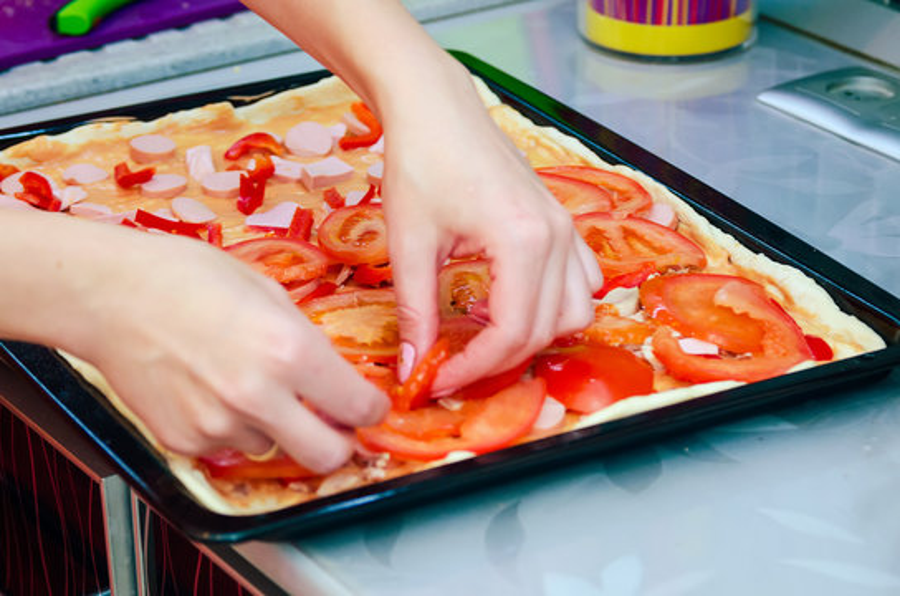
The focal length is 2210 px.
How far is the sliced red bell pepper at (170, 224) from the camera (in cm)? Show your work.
Endpoints: (134, 216), (204, 232)
Actual size ≈ 3.4 cm
Size in the image = √((204 - 134)² + (232 - 216)²) = 72 px
Distance = focal length × actual size / size in the image = 2210 × 3.4 / 72 = 104.4 cm
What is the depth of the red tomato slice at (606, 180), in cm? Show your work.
Endpoints: (551, 167), (645, 214)
Actual size ≈ 5.0 cm
Size in the image = √((645 - 551)² + (214 - 167)²) = 105 px
Distance = focal length × actual size / size in the image = 2210 × 5.0 / 105 = 105.2 cm
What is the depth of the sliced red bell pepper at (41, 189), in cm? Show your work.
Endpoints: (15, 194), (61, 207)
Actual size ≈ 2.3 cm
Size in the image = √((61 - 15)² + (207 - 194)²) = 48 px
Distance = focal length × actual size / size in the image = 2210 × 2.3 / 48 = 105.9 cm
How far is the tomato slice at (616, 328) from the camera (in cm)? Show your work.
Endpoints: (595, 308), (651, 335)
Actual size ≈ 2.6 cm
Size in the image = √((651 - 595)² + (335 - 308)²) = 62 px
Distance = focal length × actual size / size in the image = 2210 × 2.6 / 62 = 92.7 cm
